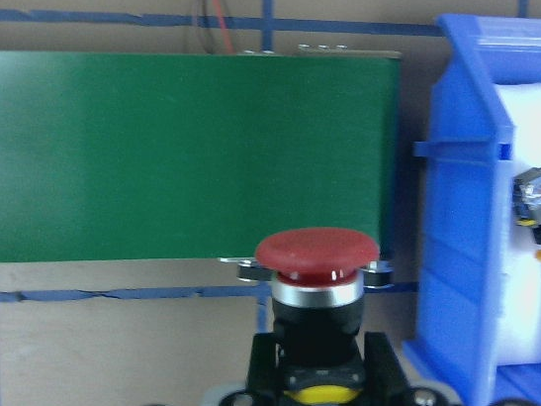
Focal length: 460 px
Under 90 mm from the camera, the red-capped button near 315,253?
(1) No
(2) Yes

(1) No

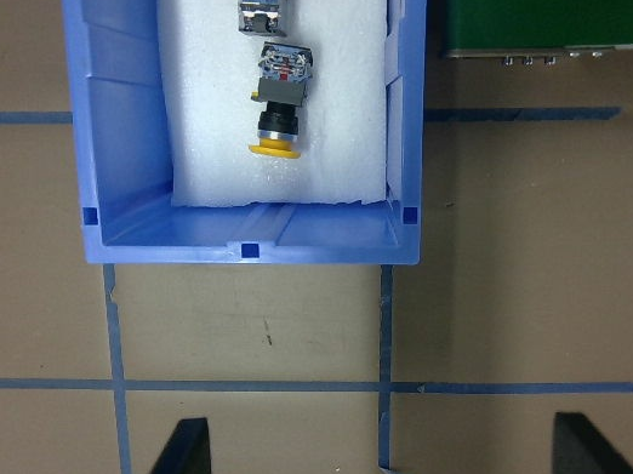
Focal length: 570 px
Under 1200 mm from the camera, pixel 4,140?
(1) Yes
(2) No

(1) Yes

